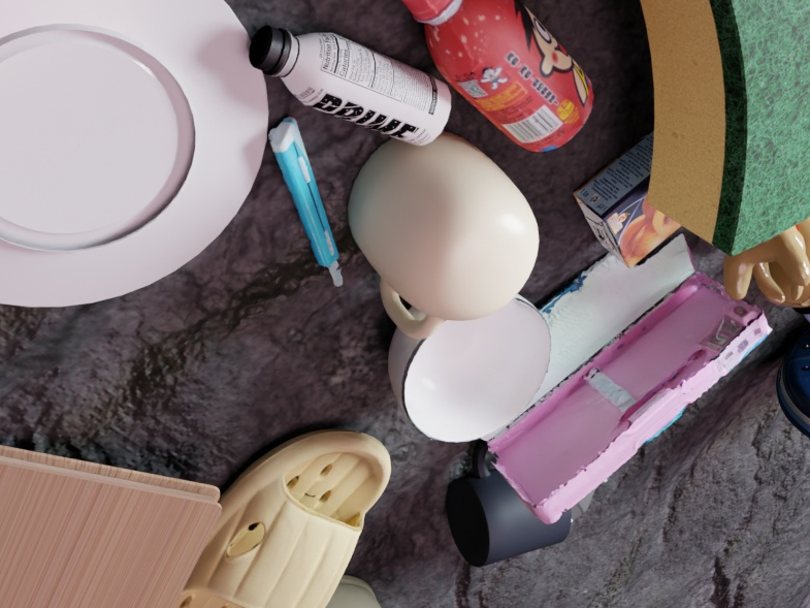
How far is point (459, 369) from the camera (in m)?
0.62
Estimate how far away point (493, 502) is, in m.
0.74
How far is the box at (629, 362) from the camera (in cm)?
70.7
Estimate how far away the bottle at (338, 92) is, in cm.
51.7
